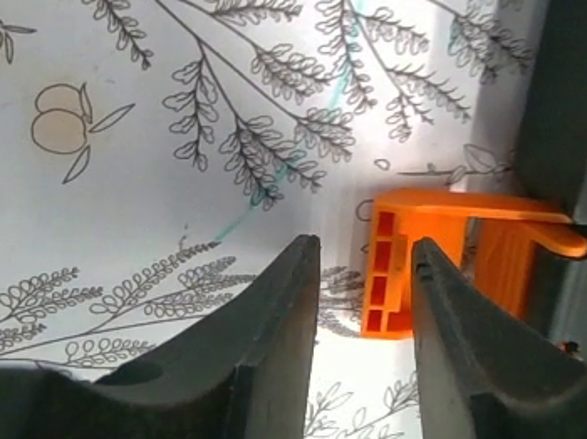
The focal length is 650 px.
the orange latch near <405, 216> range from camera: 0.15 meters
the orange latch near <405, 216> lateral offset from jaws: right by 0.01 meters
